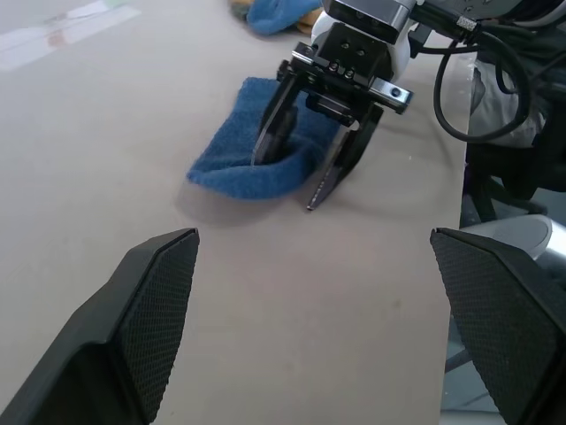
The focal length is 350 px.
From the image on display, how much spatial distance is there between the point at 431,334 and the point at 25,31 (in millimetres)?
462

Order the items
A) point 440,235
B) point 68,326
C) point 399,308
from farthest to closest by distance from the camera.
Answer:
point 399,308 > point 440,235 > point 68,326

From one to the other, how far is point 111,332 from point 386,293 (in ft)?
0.505

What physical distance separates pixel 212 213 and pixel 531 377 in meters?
0.175

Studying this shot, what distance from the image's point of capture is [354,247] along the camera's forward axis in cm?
20.3

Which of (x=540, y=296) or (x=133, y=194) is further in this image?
(x=133, y=194)

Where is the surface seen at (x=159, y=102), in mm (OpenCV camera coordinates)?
(-102, -92, 284)

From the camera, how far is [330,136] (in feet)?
0.822

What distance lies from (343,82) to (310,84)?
0.022 metres

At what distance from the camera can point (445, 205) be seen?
23.7 centimetres

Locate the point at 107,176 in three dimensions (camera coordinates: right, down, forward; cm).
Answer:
(-11.4, -2.4, 22.4)

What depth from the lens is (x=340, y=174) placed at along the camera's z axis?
0.218 m

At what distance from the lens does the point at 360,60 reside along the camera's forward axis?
202mm

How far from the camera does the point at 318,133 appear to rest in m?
0.246

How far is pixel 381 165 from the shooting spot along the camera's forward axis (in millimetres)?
257

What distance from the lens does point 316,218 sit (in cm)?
21.6

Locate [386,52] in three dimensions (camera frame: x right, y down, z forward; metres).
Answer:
(0.061, -0.096, 0.204)

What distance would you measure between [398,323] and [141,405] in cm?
14.0

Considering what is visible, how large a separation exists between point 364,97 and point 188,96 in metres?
0.155

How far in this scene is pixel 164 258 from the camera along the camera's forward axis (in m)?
0.076

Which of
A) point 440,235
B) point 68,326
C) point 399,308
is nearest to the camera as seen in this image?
point 68,326

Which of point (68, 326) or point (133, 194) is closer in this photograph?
point (68, 326)

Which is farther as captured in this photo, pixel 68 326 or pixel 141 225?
pixel 141 225
